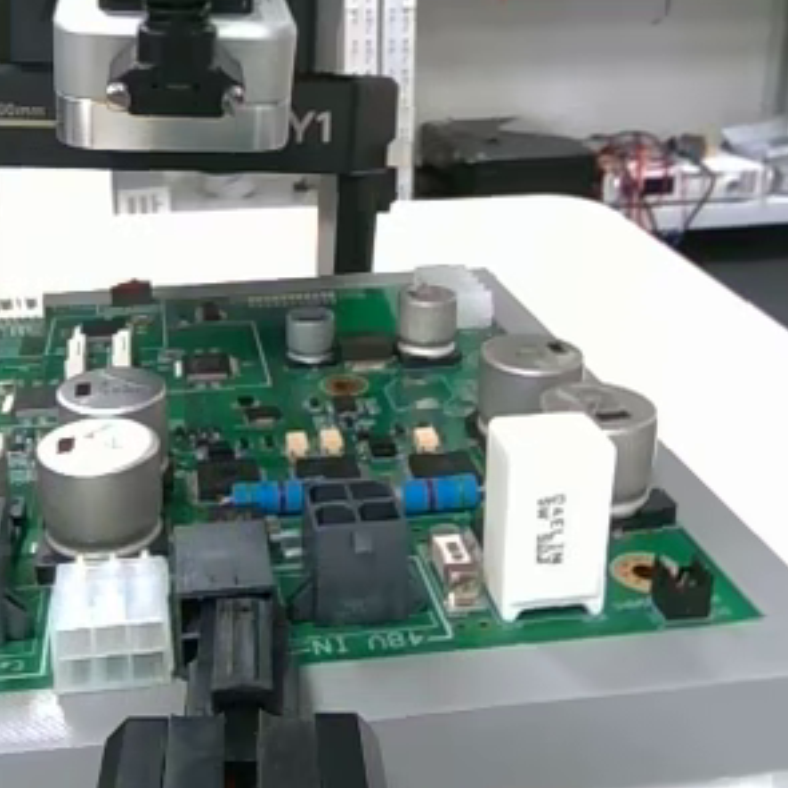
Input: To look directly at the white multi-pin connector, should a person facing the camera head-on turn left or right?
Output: Right.
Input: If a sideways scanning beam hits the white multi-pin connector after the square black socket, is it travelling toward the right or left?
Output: Left.
